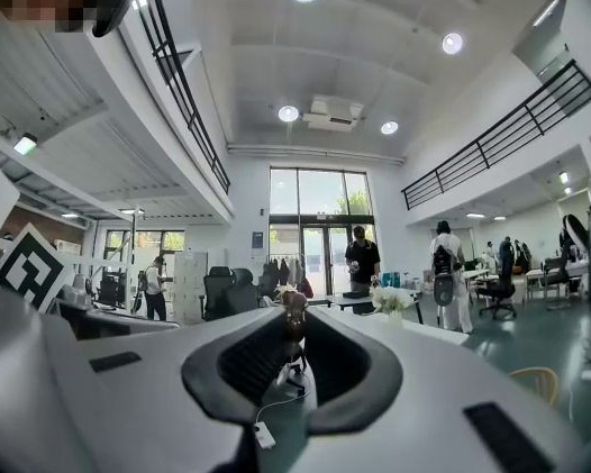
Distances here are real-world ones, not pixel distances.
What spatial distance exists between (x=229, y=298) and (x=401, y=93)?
6.249 m

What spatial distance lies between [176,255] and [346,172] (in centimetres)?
598.1

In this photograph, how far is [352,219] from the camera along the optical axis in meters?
5.334

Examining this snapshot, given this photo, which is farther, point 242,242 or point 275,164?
point 275,164

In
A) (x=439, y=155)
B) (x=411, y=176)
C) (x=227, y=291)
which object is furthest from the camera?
(x=411, y=176)

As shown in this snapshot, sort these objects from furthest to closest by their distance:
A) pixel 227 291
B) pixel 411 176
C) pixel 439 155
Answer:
1. pixel 411 176
2. pixel 439 155
3. pixel 227 291

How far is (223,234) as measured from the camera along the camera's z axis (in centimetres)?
449.9

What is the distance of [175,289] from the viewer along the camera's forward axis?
371.2 cm

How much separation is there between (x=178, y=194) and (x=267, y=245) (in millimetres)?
2609

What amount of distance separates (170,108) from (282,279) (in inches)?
161.99

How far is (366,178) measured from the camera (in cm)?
567.9

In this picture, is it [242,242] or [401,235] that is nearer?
[242,242]

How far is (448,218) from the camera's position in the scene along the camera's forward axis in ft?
14.021

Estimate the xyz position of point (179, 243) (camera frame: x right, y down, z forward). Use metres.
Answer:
(-3.517, 0.235, 4.554)

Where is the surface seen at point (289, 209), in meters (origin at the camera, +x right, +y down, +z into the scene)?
(-0.193, -0.844, 5.245)

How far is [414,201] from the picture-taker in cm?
499.2

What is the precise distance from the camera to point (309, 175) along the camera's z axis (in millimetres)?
5601

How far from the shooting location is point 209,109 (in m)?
3.069

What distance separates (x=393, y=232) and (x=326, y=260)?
2.461 meters

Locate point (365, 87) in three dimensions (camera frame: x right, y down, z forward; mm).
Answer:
(1952, -4097, 3507)

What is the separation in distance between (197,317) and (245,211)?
3.093 meters

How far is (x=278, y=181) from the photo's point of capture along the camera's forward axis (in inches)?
212.57

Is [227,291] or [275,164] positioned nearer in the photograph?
[227,291]
